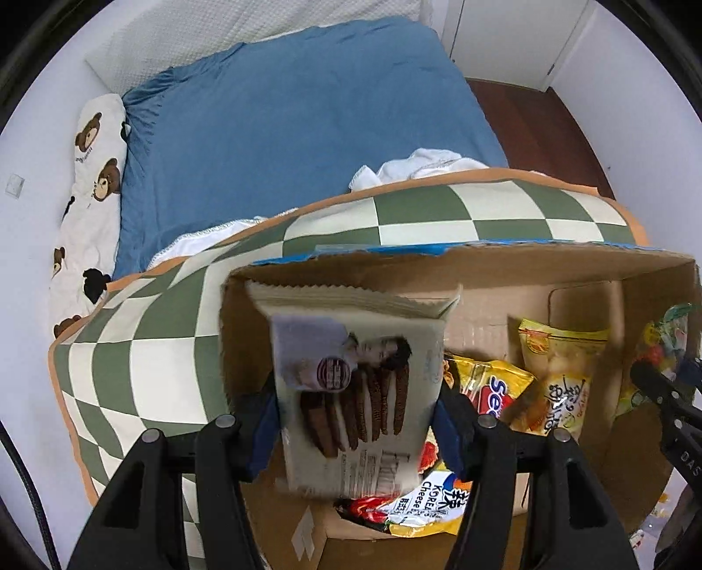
Camera distance of the surface at (368, 147)?
Approx. 21.8 inches
whats closer to the camera the blue sheet at (285, 132) or the cheese noodle packet at (421, 504)
The cheese noodle packet
Is the yellow pouch at (557, 373) nearer the camera than the green-and-white checkered mat at (154, 351), or is it the reverse?
The yellow pouch
Which is at less depth: the red-and-yellow snack bag at (492, 386) or the grey-white chocolate biscuit packet at (351, 351)?
The grey-white chocolate biscuit packet
